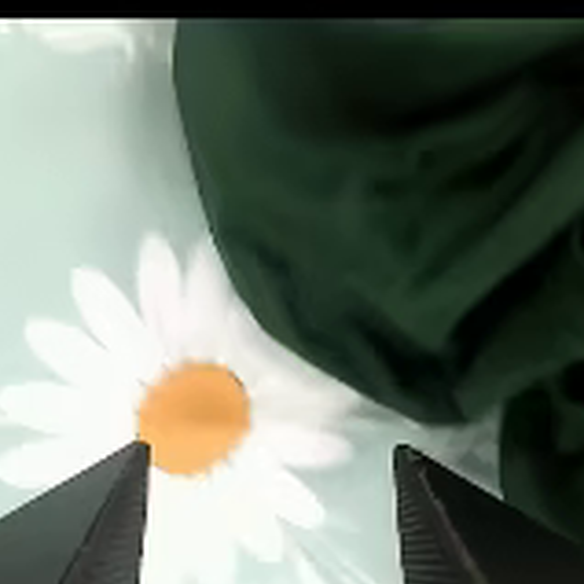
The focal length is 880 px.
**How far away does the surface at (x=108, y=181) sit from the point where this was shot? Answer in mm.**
259 millimeters

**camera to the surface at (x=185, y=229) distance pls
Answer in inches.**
10.6 inches

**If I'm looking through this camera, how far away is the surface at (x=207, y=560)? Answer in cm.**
28.7 centimeters

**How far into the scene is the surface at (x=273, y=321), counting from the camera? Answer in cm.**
27.9 centimeters

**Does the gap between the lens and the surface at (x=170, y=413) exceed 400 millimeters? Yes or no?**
no

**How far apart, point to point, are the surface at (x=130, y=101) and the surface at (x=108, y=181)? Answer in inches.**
1.0 inches

